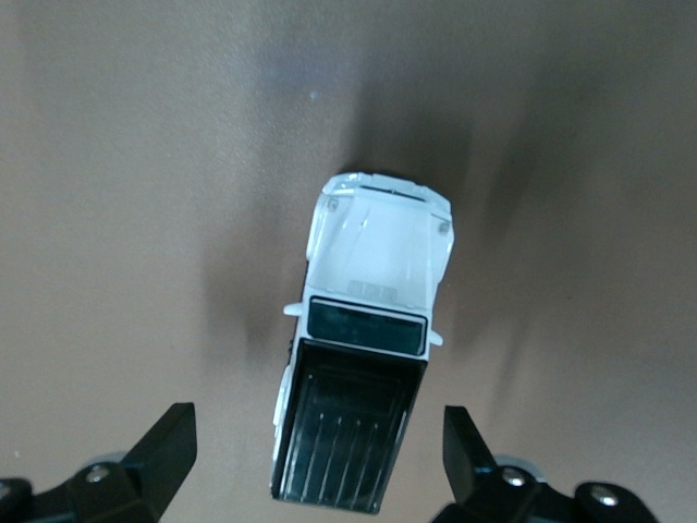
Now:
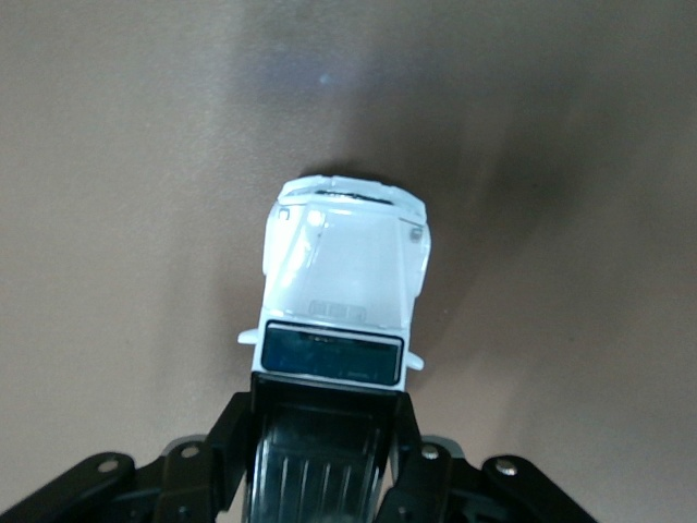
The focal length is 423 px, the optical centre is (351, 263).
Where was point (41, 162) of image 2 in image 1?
[83, 201]
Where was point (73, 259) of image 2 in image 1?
[118, 281]
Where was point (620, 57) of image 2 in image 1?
[571, 38]
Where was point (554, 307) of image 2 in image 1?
[548, 270]
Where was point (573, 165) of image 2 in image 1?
[544, 139]
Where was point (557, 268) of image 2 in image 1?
[544, 234]
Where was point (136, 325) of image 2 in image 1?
[177, 332]
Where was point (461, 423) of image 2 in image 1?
[478, 388]
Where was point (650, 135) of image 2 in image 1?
[611, 103]
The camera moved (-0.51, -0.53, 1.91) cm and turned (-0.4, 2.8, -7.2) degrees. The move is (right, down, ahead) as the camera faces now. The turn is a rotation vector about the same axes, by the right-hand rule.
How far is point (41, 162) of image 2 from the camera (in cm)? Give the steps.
In image 1: (83, 201)
Lens distortion: small
With the camera's turn undone = (83, 201) rotated by (0.4, -2.8, 7.2) degrees = (63, 160)
Parallax in x = 63 − 41 = 22 px
Pixels from centre = 63 − 351 = -288 px
Depth = (focal length × move right − pixels from centre × move ahead) ÷ parallax = (423 × (-0.51) − (-288) × 1.91) ÷ 22 = (-215.73 − (-550.08)) ÷ 22 = 334.35 ÷ 22 = 15.2 cm
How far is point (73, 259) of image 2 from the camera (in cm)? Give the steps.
In image 1: (118, 281)
Lens distortion: small
With the camera's turn undone = (118, 281) rotated by (0.4, -2.8, 7.2) degrees = (90, 247)
Parallax in x = 90 − 73 = 17 px
Pixels from centre = 90 − 351 = -261 px
Depth = (focal length × move right − pixels from centre × move ahead) ÷ parallax = (423 × (-0.51) − (-261) × 1.91) ÷ 17 = (-215.73 − (-498.51)) ÷ 17 = 282.78 ÷ 17 = 16.6 cm
